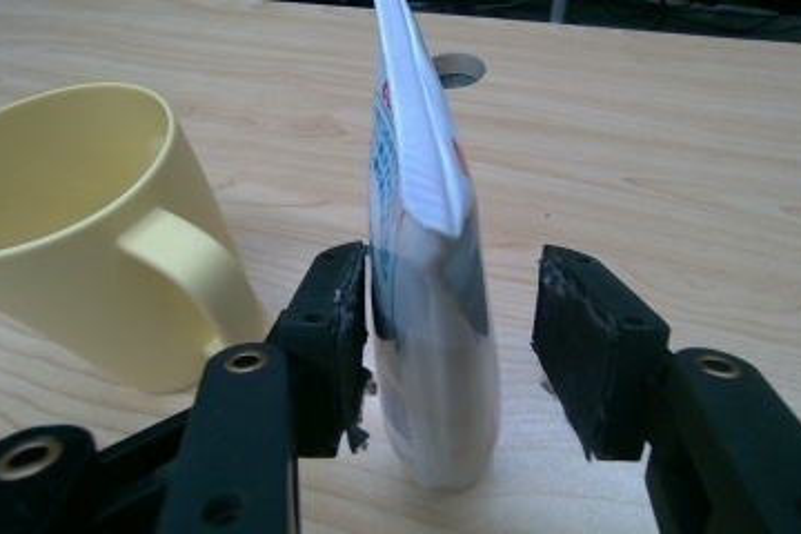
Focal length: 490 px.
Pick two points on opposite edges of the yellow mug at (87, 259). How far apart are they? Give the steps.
True size ≈ 11.7 cm
Edges: (22, 100), (140, 389)
Apparent size = √((140 − 22)² + (389 − 100)²) = 312 px
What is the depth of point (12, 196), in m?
0.18
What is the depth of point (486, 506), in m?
0.17
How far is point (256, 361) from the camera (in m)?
0.07
